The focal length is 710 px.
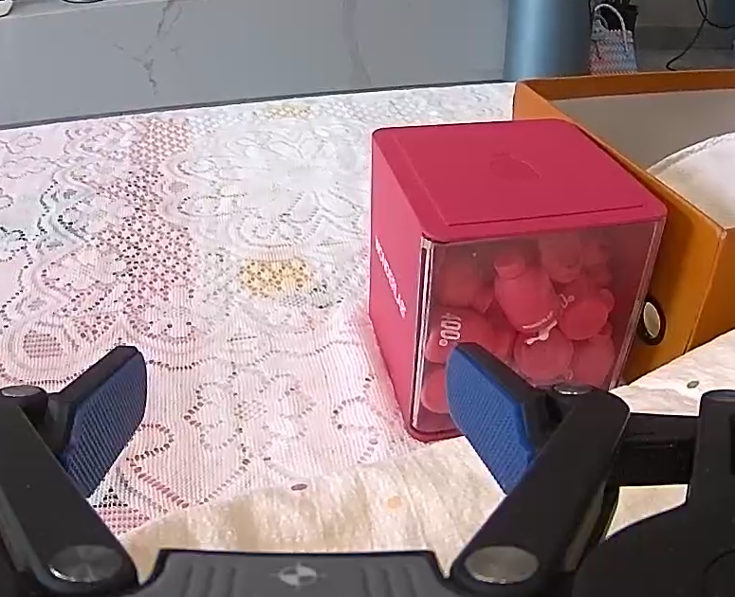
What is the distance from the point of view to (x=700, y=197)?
16.62 inches

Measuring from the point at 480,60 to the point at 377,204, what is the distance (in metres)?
1.766

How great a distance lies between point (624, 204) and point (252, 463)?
0.701 ft

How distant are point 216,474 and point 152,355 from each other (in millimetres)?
100

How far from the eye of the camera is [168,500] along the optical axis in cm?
31.5

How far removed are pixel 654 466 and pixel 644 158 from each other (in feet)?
1.548

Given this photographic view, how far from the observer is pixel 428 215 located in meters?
0.301

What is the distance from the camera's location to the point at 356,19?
72.17 inches

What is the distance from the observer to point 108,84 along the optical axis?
1.754 metres

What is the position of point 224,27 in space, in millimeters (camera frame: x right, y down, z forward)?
(-374, -714, 1751)

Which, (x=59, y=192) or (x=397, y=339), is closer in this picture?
(x=397, y=339)

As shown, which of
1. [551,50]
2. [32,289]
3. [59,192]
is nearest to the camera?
[32,289]

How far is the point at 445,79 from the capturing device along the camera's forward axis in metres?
2.004

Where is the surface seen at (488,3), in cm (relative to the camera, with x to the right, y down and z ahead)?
(36.4, -83.4, 189.5)

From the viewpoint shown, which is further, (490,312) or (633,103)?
(633,103)

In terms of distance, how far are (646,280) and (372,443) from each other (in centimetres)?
15.7

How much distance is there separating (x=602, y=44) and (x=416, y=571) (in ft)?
6.988

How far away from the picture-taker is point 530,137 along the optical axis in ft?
1.207

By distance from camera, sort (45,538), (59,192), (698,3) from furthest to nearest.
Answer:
(698,3), (59,192), (45,538)

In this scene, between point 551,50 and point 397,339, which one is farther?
point 551,50

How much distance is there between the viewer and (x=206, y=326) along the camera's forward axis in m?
0.424

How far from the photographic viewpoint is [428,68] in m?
1.969

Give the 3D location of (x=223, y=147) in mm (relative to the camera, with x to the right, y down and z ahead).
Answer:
(-134, -140, 641)
